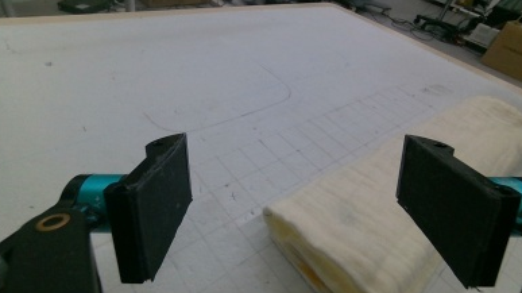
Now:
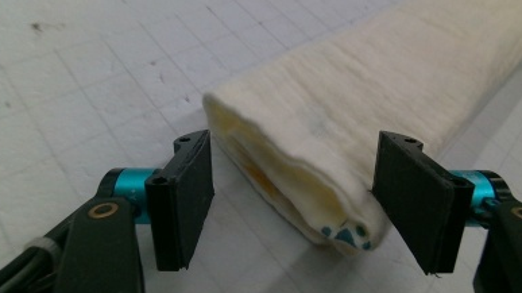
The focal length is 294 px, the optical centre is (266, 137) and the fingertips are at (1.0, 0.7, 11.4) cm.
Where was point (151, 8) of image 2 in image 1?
[222, 143]
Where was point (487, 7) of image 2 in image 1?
[471, 130]
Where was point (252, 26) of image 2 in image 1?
[293, 153]
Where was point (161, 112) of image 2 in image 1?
[235, 223]
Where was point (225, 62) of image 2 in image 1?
[276, 183]
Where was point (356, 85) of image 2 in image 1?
[371, 193]
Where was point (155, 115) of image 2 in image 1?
[232, 225]
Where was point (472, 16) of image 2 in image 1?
[461, 139]
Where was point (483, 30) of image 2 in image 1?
[469, 151]
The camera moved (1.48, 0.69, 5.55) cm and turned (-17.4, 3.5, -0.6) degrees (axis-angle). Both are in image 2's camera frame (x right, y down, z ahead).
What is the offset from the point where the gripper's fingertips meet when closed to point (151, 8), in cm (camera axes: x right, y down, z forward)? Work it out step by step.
In image 1: (222, 143)
Lens distortion: small
With the camera's turn undone = (222, 143) rotated by (17.4, -3.5, 0.6) degrees = (201, 50)
Parallax in x = 201 - 151 = 50 px
Pixels from centre = 201 - 266 = -65 px
Depth = (focal length * move right - pixels from centre * move ahead) / parallax = (294 * 1.48 - (-65) * 5.55) / 50 = (435.12 - (-360.75)) / 50 = 795.87 / 50 = 15.9 cm
Right of the camera = (x - centre x) * depth / focal length = (151 - 266) * 15.9 / 294 = -6.2 cm
Down from the camera = (y - centre y) * depth / focal length = (8 - 137) * 15.9 / 294 = -7.0 cm
From the fingertips = (right, down, depth) - fingertips = (-6.2, -7.0, 15.9) - (1.0, 0.7, 11.4) = (-7.2, -7.7, 4.5) cm
Between the fingers? no
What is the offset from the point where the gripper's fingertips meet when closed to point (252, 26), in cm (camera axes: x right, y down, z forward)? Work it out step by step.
In image 1: (293, 153)
Lens distortion: small
With the camera's turn undone = (293, 153) rotated by (17.4, -3.5, 0.6) degrees = (276, 62)
Parallax in y = 62 - 26 = 36 px
Pixels from centre = 62 - 137 = -75 px
Depth = (focal length * move down - pixels from centre * move ahead) / parallax = (294 * 0.69 - (-75) * 5.55) / 36 = (202.86 - (-416.25)) / 36 = 619.11 / 36 = 17.2 cm
Right of the camera = (x - centre x) * depth / focal length = (252 - 266) * 17.2 / 294 = -0.8 cm
Down from the camera = (y - centre y) * depth / focal length = (26 - 137) * 17.2 / 294 = -6.5 cm
From the fingertips = (right, down, depth) - fingertips = (-0.8, -6.5, 17.2) - (1.0, 0.7, 11.4) = (-1.8, -7.2, 5.8) cm
Between the fingers? no
